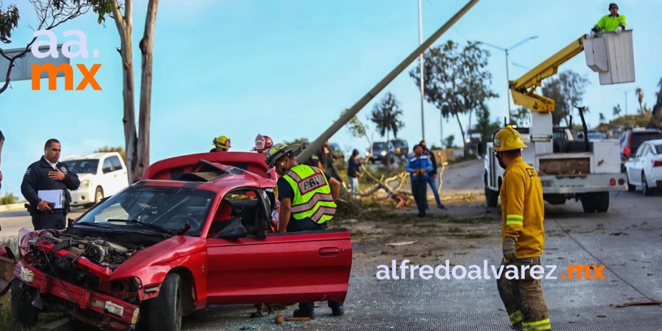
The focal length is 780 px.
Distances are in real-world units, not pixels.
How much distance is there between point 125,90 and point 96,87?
7.25ft

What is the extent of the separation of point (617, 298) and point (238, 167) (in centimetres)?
519

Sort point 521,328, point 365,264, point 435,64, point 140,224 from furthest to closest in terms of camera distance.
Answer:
point 435,64, point 365,264, point 140,224, point 521,328

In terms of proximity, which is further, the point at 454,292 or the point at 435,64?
the point at 435,64

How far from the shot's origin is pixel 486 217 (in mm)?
17935

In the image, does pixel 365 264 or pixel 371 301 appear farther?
pixel 365 264

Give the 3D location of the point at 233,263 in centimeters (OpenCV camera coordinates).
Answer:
(-87, 88, 702)

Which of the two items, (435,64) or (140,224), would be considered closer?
(140,224)

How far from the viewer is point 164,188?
25.7ft

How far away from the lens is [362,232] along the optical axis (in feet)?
51.4

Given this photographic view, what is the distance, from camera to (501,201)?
20.2 feet

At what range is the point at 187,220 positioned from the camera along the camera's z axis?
7.29 metres

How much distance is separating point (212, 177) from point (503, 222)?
353 centimetres

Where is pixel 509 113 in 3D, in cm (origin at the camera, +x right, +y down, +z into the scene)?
(1486, -434, 6502)

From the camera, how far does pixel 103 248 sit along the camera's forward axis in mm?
6311

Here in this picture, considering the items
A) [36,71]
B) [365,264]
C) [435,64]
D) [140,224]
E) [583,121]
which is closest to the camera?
[140,224]

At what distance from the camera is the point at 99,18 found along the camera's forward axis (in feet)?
28.6

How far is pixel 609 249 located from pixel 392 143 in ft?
143

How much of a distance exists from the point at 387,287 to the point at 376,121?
5033 centimetres

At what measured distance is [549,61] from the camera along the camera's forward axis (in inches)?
717

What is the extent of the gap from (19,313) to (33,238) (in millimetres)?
629

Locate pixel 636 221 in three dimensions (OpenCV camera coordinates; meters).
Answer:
(6.07, 1.11, 15.58)

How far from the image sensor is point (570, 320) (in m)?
7.27
